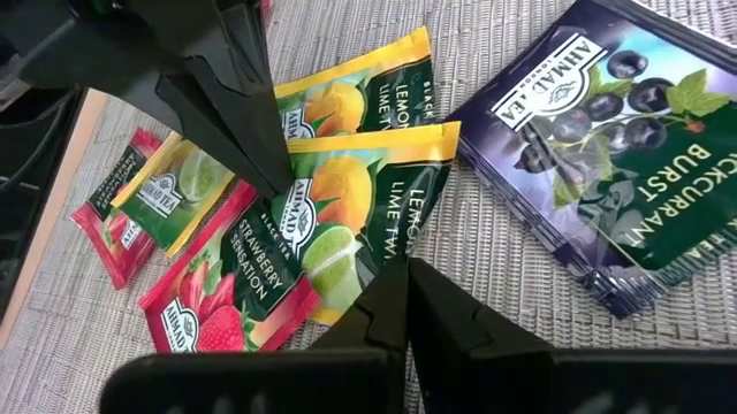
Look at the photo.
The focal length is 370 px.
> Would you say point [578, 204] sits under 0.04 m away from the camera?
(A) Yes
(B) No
B
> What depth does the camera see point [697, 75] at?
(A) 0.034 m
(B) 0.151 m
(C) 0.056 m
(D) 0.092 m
D
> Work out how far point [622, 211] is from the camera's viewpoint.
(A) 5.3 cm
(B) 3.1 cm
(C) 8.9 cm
C
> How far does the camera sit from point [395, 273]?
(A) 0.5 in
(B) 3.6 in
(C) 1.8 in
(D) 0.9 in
B
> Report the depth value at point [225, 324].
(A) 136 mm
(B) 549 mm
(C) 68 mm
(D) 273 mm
A
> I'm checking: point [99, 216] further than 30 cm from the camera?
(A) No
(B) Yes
A
